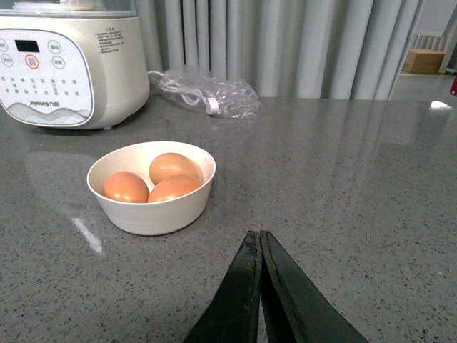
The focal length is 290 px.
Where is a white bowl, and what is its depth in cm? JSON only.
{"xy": [164, 217], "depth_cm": 23.6}
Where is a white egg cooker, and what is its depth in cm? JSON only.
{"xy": [73, 73], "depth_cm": 38.3}
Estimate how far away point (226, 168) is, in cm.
36.9
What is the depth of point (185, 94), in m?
0.593
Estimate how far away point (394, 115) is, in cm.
56.6
